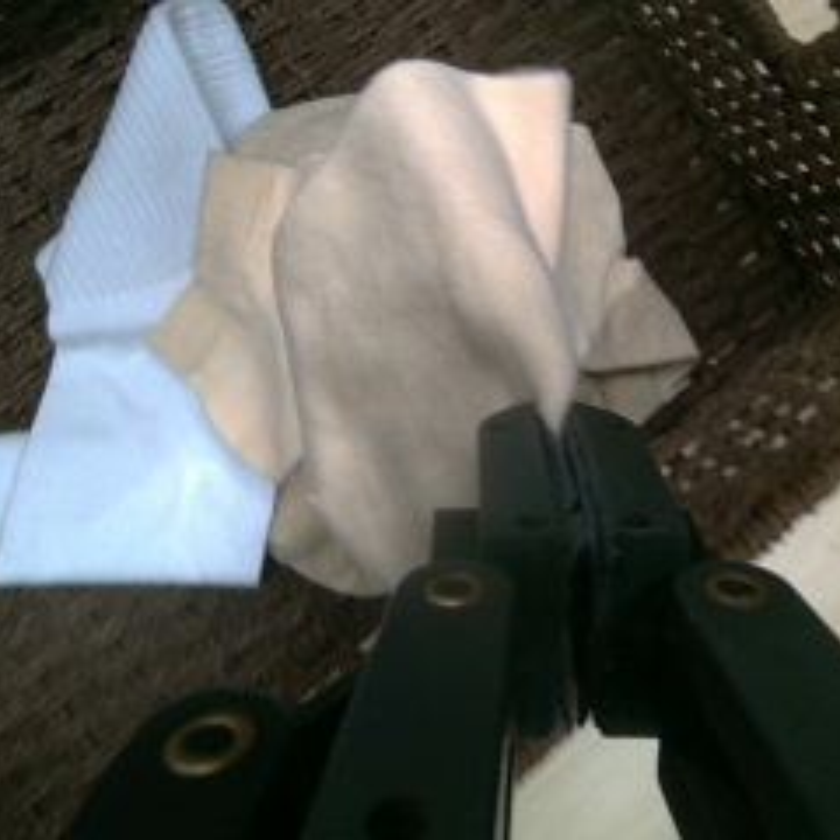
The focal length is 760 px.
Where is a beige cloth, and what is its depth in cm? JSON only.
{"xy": [421, 292], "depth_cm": 13.2}
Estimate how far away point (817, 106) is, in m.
0.243
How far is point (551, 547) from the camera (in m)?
0.079
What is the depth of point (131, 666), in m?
0.254
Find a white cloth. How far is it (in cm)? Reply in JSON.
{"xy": [117, 498], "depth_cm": 24.4}
